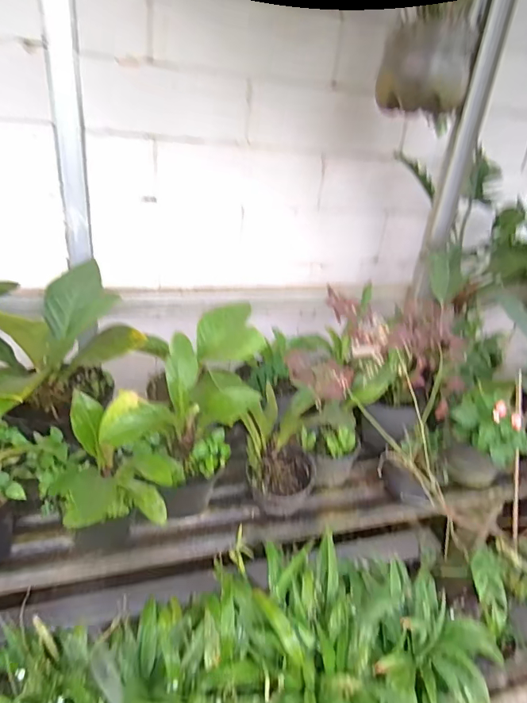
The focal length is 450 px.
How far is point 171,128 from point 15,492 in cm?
119.5

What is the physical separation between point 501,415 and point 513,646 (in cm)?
55.1

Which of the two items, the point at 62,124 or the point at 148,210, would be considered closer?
the point at 62,124

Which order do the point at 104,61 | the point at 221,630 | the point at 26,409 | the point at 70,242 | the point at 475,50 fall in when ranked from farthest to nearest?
1. the point at 70,242
2. the point at 104,61
3. the point at 475,50
4. the point at 26,409
5. the point at 221,630

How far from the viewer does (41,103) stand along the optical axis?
1354 millimetres

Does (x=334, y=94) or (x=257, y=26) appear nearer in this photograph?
(x=257, y=26)

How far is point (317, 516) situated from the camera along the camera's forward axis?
3.566 ft

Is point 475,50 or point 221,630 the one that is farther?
point 475,50

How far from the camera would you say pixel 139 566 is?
96.0cm

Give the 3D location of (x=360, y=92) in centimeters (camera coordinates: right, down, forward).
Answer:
(35.1, -93.4, 162.6)

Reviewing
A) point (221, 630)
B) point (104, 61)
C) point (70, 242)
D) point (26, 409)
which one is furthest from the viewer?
point (70, 242)

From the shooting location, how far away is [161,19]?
1.339m

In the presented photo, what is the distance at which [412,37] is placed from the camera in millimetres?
1186

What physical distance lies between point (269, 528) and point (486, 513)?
25.23 inches

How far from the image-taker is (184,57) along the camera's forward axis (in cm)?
140.7

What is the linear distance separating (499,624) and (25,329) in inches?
49.65

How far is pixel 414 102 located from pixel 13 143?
1.198 metres

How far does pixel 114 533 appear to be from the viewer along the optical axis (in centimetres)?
98.0

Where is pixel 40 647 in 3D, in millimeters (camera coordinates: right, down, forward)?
(-394, 522, 796)

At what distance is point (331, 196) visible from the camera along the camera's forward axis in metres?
1.783

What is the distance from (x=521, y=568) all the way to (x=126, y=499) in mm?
1019

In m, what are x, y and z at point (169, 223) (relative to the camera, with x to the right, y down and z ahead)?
(-0.343, -0.467, 1.644)

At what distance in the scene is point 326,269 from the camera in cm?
186.7
